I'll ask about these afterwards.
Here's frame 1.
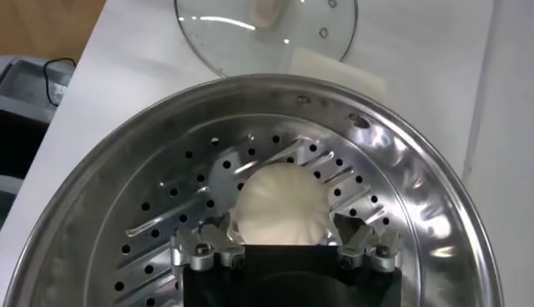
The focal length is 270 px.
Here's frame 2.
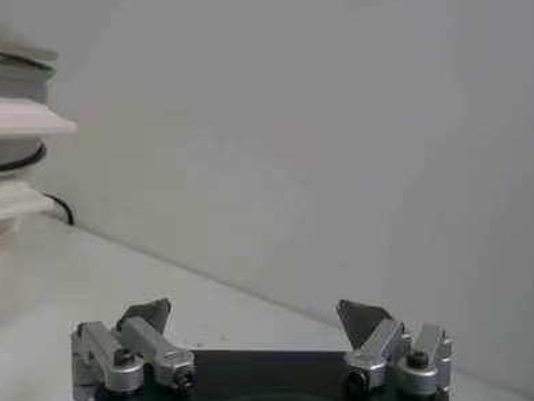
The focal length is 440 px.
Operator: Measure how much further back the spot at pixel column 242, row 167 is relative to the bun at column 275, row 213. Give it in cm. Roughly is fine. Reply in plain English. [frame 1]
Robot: The spot at pixel column 242, row 167 is more remote from the camera than the bun at column 275, row 213 by 4 cm.
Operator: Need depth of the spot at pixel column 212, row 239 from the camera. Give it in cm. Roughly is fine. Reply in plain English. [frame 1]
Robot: The spot at pixel column 212, row 239 sits 16 cm from the camera.
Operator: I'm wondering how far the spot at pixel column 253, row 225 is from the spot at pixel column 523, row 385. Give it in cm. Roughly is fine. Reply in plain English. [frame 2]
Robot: Taking depth into account, the spot at pixel column 523, row 385 and the spot at pixel column 253, row 225 are 35 cm apart.
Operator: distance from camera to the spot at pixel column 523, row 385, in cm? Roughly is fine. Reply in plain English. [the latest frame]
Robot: The spot at pixel column 523, row 385 sits 51 cm from the camera.
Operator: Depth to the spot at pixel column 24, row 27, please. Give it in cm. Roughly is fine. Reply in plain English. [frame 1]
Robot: The spot at pixel column 24, row 27 is at a depth of 109 cm.
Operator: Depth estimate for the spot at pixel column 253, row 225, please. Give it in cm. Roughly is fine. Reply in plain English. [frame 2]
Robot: The distance from the camera to the spot at pixel column 253, row 225 is 56 cm.
